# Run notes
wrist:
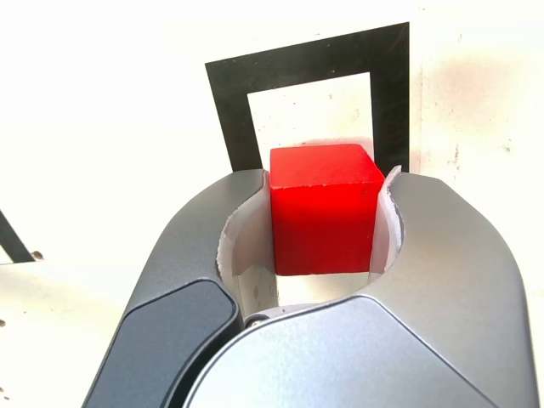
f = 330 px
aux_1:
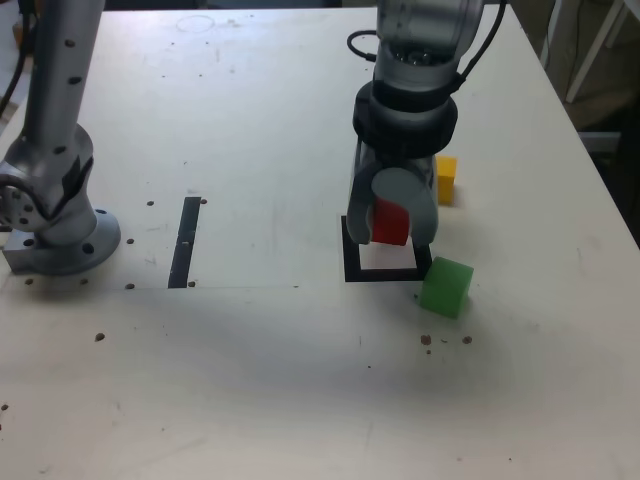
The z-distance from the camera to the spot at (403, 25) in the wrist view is 14.8 centimeters.
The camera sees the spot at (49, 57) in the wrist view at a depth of 17.3 centimeters.
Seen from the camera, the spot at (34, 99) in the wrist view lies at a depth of 18.6 centimeters.
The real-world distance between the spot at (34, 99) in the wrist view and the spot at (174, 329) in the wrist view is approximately 18.6 centimeters.
